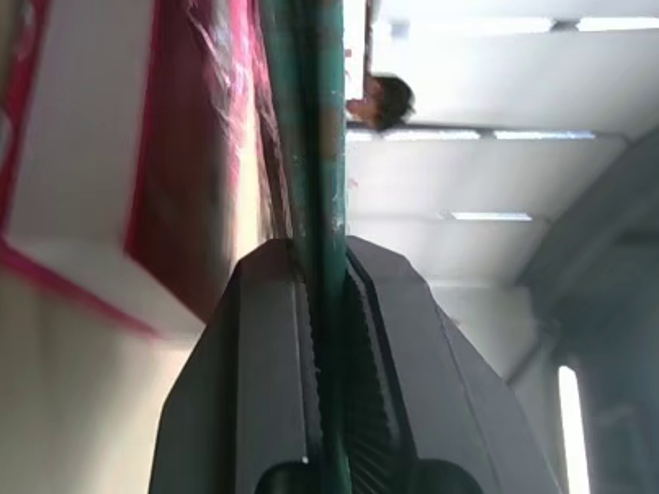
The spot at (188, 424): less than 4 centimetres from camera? No
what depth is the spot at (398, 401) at 6.4 centimetres
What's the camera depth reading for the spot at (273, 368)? 6.6 centimetres
